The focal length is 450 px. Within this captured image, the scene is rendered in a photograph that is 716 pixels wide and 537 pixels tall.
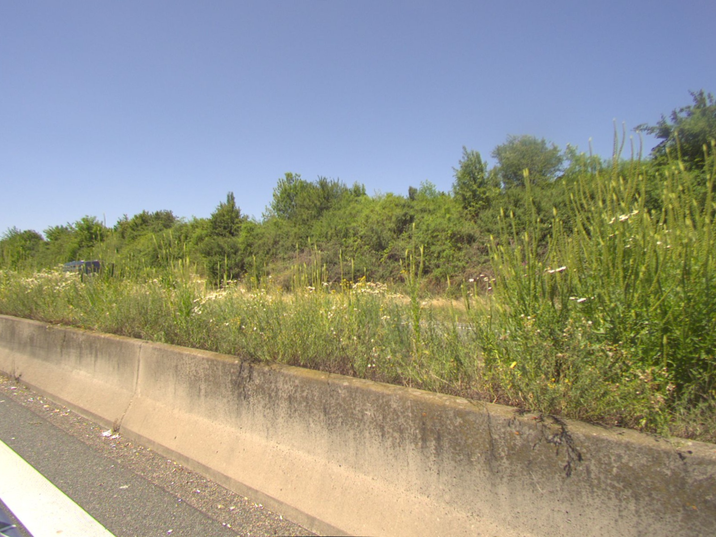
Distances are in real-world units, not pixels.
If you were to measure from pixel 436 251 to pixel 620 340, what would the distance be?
46.0 ft

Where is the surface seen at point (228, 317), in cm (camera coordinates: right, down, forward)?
(-136, 50, 459)

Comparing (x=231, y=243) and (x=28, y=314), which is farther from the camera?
(x=231, y=243)

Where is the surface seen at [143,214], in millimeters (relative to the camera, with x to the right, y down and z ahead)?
(-28873, -7113, 58098)

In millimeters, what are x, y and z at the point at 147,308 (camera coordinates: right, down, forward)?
(-2567, 479, 5270)

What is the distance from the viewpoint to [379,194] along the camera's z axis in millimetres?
42487

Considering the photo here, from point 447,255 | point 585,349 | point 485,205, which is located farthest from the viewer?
point 485,205

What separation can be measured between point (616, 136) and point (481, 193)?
94.3ft

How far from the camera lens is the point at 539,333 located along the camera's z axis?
16080mm

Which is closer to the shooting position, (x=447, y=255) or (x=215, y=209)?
(x=447, y=255)

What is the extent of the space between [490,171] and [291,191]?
23.6m

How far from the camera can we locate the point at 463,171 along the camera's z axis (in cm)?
3104

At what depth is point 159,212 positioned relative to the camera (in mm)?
57697

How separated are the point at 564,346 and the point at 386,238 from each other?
62.2ft

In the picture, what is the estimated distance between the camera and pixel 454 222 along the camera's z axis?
28.4 m

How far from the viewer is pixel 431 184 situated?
3681 cm

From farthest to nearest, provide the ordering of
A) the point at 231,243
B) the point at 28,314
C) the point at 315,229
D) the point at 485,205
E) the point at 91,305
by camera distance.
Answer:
the point at 231,243, the point at 315,229, the point at 485,205, the point at 28,314, the point at 91,305

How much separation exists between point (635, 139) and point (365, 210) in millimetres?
30852

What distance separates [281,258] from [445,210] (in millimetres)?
15686

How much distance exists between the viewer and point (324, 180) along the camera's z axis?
4029cm

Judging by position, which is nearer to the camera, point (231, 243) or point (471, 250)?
point (471, 250)

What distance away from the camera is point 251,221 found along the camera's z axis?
4192cm

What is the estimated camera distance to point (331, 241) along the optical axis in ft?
116
